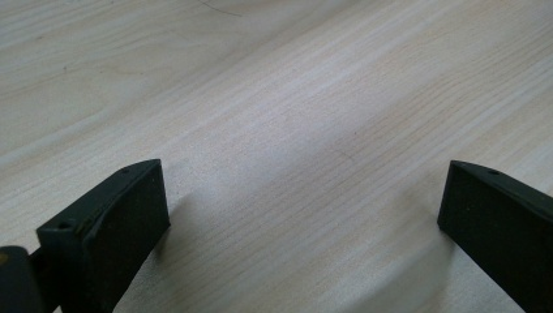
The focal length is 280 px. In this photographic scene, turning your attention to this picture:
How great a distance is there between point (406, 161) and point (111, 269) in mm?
101

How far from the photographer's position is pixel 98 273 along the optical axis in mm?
57

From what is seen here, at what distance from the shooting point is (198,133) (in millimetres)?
113

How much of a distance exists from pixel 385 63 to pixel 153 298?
131mm

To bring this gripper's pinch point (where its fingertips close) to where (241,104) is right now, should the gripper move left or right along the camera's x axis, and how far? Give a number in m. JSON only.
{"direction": "left", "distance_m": 0.025}

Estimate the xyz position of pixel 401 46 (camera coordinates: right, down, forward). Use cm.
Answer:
(6.0, -5.2, 13.3)

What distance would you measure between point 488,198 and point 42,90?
16.8 centimetres

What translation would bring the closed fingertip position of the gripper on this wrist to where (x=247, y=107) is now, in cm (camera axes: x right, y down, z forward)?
(-2.2, -2.7, 0.6)

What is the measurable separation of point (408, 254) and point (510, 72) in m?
0.101

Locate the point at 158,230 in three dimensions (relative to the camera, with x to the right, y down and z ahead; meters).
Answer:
(-0.034, 0.021, 0.081)

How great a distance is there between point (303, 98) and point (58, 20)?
130 mm

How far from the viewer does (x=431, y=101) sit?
12.0cm

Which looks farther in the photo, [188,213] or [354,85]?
[354,85]

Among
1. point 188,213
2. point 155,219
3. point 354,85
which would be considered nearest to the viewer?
point 155,219

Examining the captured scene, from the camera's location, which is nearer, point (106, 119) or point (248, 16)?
point (106, 119)

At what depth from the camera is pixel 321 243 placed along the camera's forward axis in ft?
0.310

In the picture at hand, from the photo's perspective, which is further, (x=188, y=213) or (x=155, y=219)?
(x=188, y=213)

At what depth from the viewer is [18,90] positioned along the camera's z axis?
12.2 centimetres

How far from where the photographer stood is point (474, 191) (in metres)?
0.074

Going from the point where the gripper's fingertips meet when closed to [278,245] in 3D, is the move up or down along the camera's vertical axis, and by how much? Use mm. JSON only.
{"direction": "down", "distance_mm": 23}

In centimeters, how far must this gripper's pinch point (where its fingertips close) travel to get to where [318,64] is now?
5.2

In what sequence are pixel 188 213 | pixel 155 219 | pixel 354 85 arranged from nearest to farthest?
1. pixel 155 219
2. pixel 188 213
3. pixel 354 85

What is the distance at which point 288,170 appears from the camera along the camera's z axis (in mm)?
106

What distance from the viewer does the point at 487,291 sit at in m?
0.088

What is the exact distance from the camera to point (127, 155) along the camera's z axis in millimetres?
108

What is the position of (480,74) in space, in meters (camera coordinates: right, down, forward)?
(0.093, -0.037, 0.127)

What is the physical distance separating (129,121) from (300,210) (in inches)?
3.05
